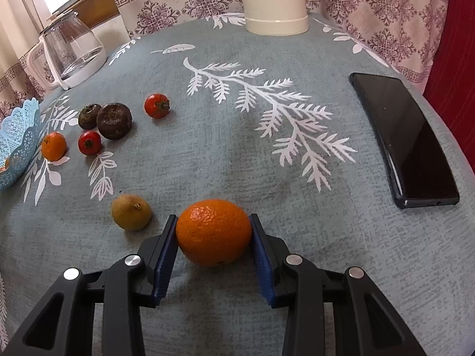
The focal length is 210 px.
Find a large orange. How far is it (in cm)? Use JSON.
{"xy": [214, 230], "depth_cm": 9.6}
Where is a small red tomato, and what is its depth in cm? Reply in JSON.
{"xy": [156, 105], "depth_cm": 20.8}
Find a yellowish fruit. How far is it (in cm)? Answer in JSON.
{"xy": [131, 212], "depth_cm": 13.3}
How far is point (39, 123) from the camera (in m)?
0.263
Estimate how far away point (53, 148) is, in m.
0.220
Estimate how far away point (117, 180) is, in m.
0.180
